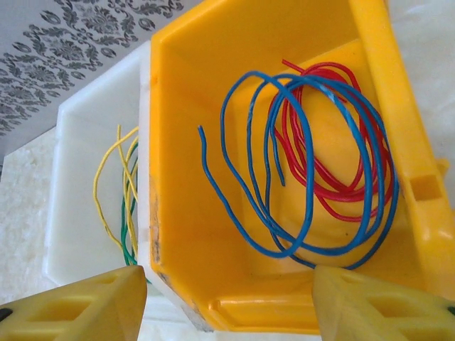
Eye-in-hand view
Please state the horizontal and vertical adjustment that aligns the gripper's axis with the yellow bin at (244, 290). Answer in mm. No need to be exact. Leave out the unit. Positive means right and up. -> (9, -51)
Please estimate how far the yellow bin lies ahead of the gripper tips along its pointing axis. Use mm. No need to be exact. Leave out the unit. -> 40
